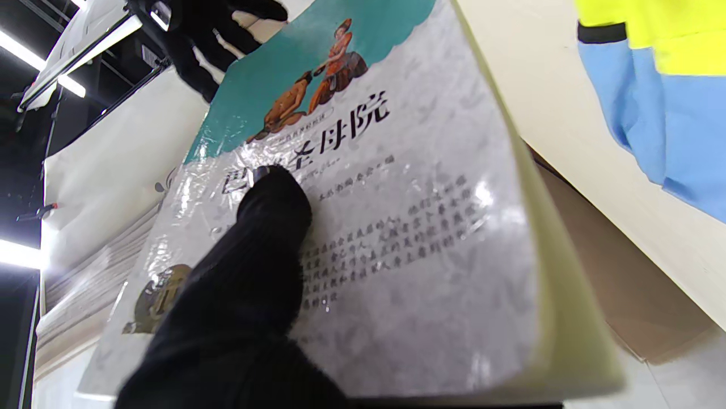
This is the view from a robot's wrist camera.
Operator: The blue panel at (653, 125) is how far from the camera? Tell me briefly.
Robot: In this image, the depth of the blue panel at (653, 125) is roughly 0.192 metres.
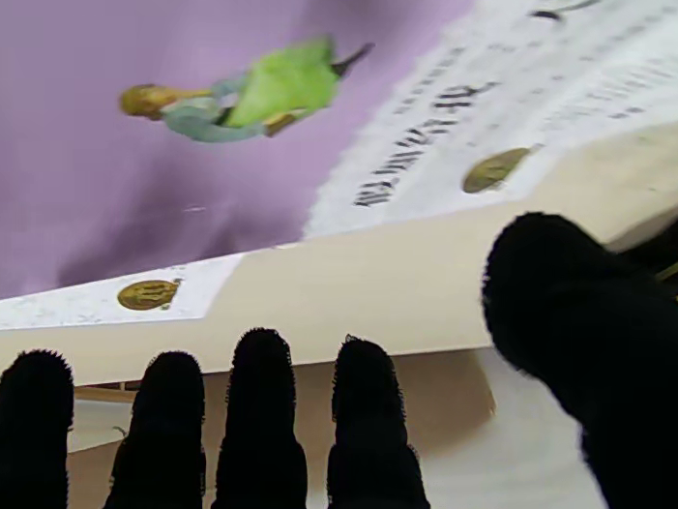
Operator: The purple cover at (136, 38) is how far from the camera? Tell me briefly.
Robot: In this image, the depth of the purple cover at (136, 38) is roughly 0.115 metres.
